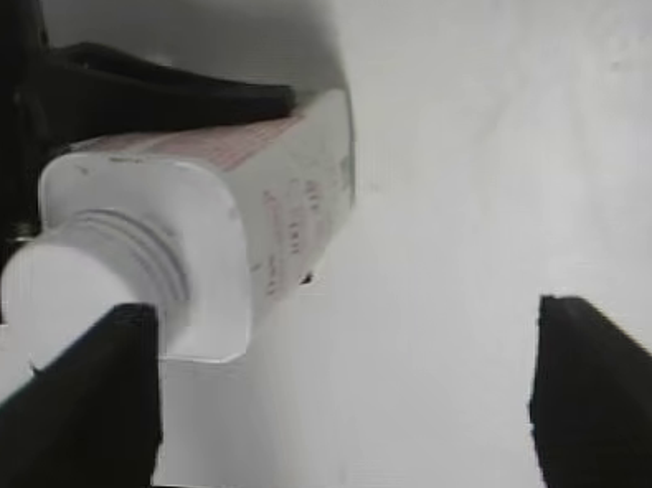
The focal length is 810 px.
Is it the case that the bottle at pixel (263, 213) lies farther from the camera than the spot at (547, 172)? Answer yes or no.
=> no
